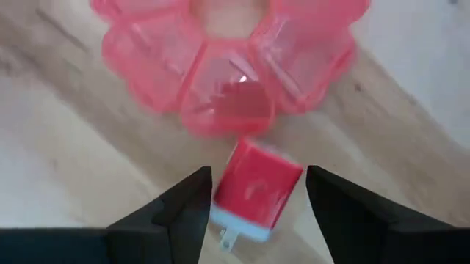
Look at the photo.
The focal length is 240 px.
| the pink round pill box at (229, 81) left-right offset | Left by 1.4 cm. |
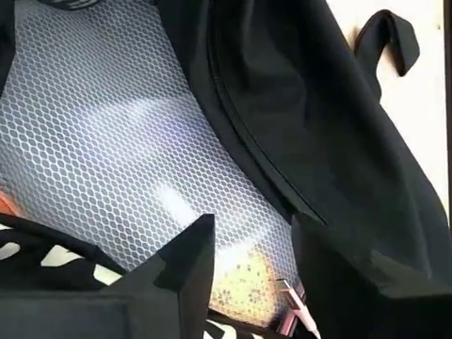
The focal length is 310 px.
| the strap at (388, 29) left-right offset | Right by 18.7 cm. |
